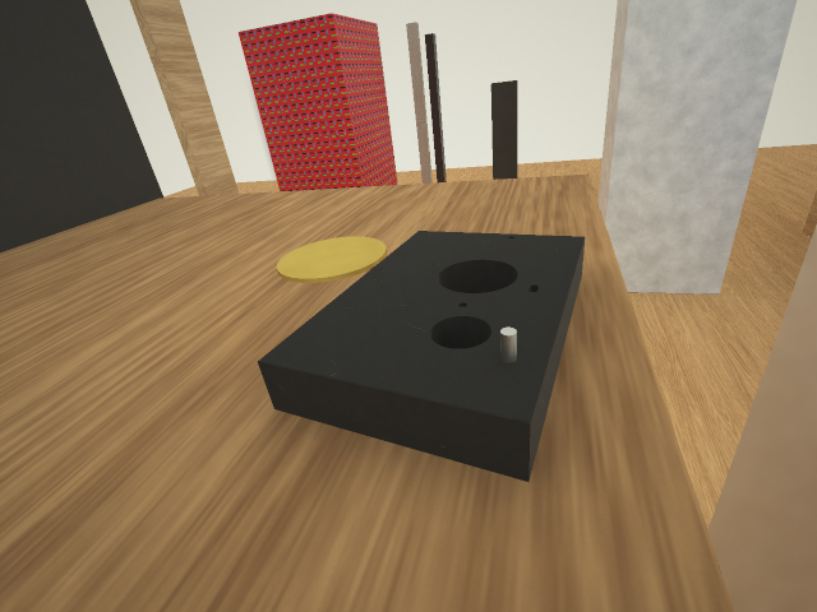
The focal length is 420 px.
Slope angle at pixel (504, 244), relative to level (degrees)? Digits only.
1
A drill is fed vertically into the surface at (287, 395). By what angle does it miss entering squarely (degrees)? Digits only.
90
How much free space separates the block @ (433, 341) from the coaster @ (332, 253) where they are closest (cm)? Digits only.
3.9
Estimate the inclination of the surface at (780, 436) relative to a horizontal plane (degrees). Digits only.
90
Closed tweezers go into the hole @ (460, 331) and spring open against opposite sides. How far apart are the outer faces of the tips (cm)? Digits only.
2.9
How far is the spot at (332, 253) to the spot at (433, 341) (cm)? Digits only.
22.5
